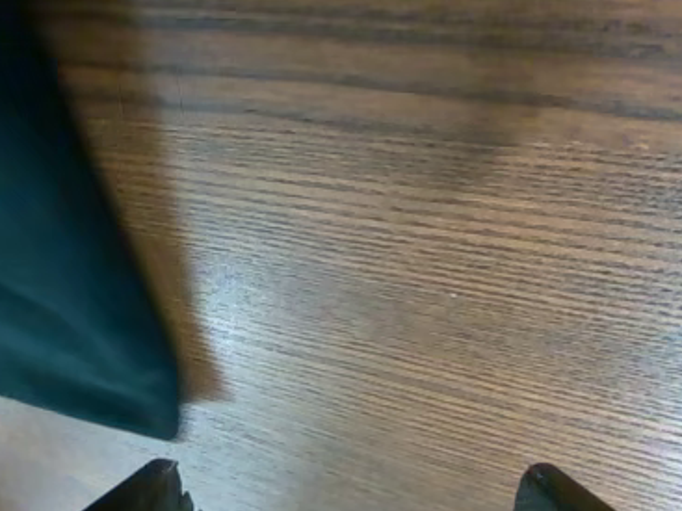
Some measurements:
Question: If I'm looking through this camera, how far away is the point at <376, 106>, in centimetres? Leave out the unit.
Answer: 13.1

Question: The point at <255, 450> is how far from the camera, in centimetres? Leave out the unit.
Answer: 20.3

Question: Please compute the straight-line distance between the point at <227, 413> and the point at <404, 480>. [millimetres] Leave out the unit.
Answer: 63

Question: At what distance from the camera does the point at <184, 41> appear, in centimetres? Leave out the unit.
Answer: 14.5

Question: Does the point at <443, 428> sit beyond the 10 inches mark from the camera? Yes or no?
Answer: No

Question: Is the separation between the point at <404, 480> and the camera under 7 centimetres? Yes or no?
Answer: No

